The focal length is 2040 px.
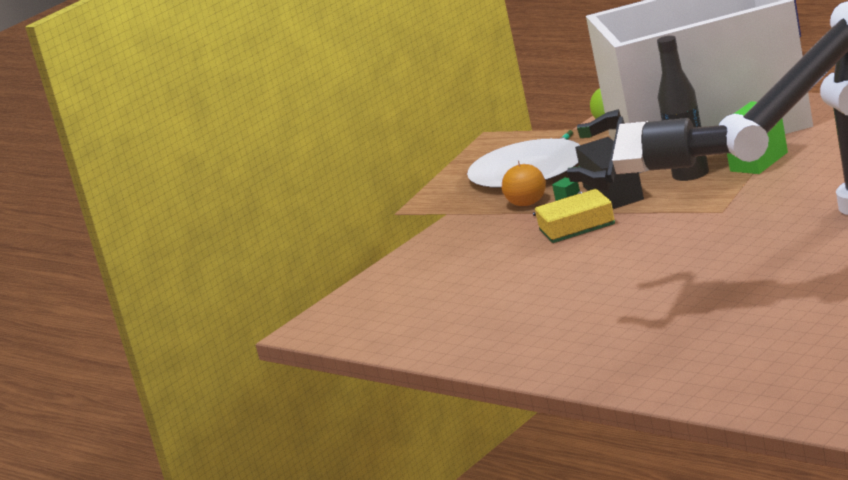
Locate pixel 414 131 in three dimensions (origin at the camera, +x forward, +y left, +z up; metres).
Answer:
(3.708, 0.017, 0.198)

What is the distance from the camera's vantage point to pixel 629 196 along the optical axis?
3214mm

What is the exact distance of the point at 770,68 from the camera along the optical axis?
3302mm

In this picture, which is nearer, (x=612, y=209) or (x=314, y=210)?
(x=612, y=209)

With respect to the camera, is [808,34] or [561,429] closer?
[561,429]

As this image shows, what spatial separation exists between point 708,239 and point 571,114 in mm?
2604

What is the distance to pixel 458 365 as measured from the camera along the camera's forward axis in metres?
2.829

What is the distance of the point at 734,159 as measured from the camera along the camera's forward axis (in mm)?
3235

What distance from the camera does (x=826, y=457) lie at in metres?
2.422

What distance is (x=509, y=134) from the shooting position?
3632 mm

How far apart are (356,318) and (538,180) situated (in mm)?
423

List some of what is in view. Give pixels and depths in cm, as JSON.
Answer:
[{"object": "plate", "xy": [530, 152], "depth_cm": 350.5}]

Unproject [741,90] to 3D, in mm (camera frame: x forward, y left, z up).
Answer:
(3308, -516, 243)

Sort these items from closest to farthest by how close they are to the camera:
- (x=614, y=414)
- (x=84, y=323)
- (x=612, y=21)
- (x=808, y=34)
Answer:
(x=614, y=414)
(x=612, y=21)
(x=84, y=323)
(x=808, y=34)

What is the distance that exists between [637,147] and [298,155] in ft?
2.802

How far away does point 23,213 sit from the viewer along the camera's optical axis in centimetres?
585.8

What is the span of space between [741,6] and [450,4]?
1.881ft

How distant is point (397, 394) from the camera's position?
3.741m
